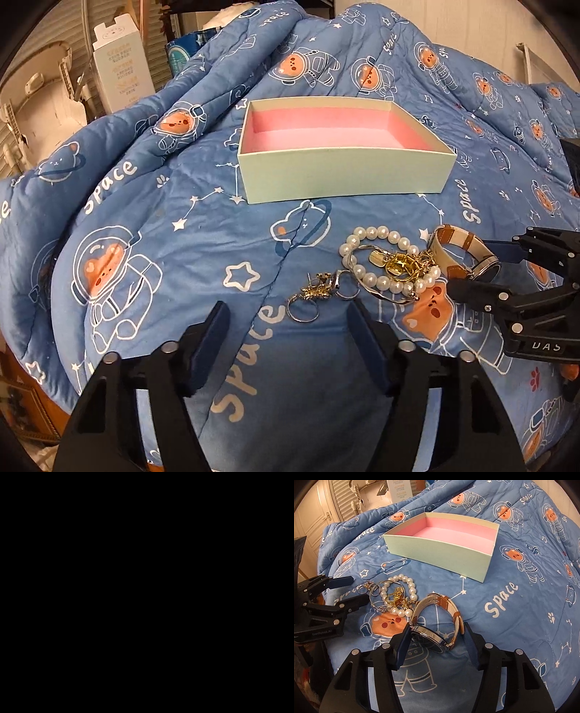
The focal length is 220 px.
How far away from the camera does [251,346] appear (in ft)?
0.36

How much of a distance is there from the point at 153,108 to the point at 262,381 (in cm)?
31.8

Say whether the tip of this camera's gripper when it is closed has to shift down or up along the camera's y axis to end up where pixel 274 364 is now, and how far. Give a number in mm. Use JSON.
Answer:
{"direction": "down", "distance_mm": 27}

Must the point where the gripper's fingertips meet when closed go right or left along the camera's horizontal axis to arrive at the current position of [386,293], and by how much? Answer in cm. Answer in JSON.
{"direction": "right", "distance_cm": 6.1}

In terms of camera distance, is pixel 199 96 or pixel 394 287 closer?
pixel 394 287

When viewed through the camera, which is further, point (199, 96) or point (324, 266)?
point (199, 96)

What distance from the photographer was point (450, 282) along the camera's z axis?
12.4 cm

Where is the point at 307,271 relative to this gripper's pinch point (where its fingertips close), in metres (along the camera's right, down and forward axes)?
(0.012, -0.018, 0.012)

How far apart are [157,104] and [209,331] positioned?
0.30 m

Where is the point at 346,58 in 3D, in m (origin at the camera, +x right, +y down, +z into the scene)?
(0.098, -0.316, 0.271)

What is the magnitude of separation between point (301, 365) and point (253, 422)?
4.0cm

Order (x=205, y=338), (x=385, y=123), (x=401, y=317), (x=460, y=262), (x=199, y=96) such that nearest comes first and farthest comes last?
(x=205, y=338), (x=401, y=317), (x=460, y=262), (x=199, y=96), (x=385, y=123)

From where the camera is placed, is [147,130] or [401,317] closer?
[401,317]

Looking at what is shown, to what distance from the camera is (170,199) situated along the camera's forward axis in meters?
0.18

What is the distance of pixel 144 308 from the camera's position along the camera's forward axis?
0.12 meters

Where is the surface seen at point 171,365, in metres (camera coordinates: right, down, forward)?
(-0.043, 0.044, 0.064)

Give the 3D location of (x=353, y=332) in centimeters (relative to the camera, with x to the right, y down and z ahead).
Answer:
(3.3, 4.6, 10.7)

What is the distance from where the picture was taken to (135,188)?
7.08 inches

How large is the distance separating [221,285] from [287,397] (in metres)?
0.08

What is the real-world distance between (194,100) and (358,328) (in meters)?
0.31

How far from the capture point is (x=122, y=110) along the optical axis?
18.1 centimetres

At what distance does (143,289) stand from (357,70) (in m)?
0.43

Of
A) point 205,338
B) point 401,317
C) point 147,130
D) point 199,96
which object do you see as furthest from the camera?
point 199,96

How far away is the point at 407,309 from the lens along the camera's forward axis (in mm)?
118

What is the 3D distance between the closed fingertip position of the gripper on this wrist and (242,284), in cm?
3.1

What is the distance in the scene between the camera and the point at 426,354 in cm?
6.6

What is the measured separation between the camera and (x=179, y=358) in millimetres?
69
